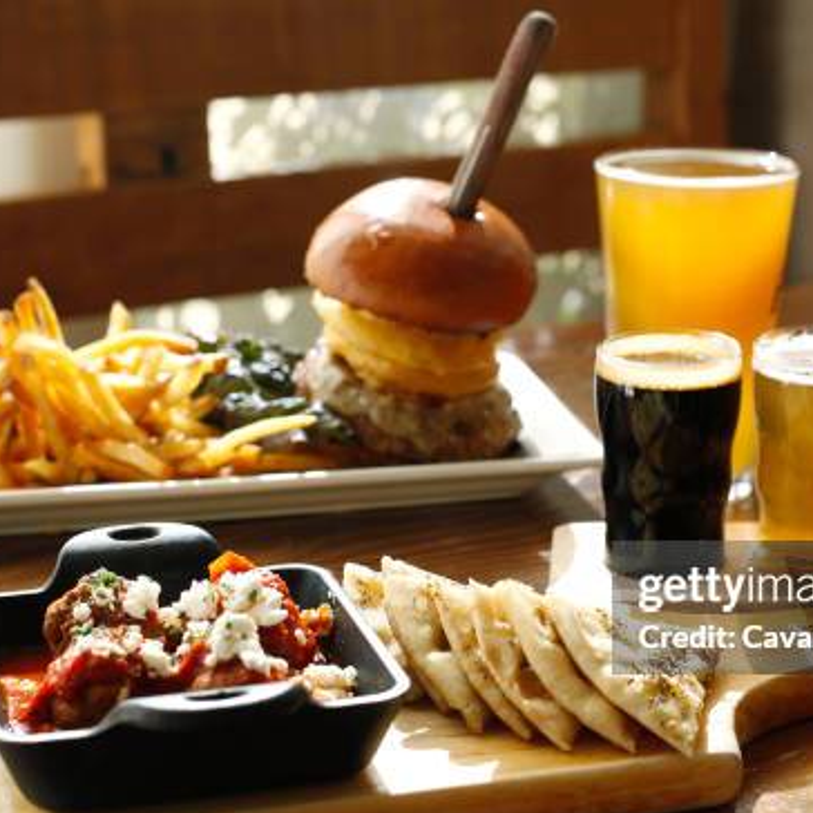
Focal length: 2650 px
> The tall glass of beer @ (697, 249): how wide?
Around 8.3 cm across.
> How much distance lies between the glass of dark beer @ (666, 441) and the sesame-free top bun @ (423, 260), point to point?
~15.5 cm
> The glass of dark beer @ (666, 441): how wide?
It's about 5.1 cm across.
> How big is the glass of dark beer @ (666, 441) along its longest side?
About 9.6 cm.
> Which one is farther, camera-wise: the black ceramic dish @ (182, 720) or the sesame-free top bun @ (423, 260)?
The farther one is the sesame-free top bun.
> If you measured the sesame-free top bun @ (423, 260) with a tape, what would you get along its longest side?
Roughly 9.8 cm at its longest.
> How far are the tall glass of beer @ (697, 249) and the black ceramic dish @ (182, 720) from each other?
Estimated: 40.0 cm.
